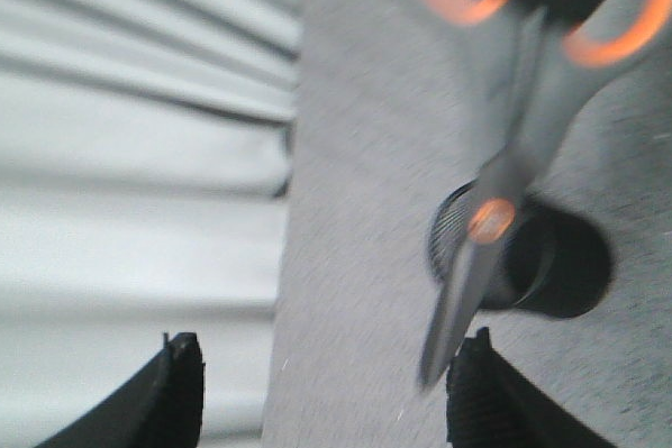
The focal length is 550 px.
For a straight-on approach to the scissors, shift the end effector 7.1 cm to the right and 3.8 cm up.
The forward offset of the scissors from the gripper's fingertips along the approach axis is 9.5 cm.
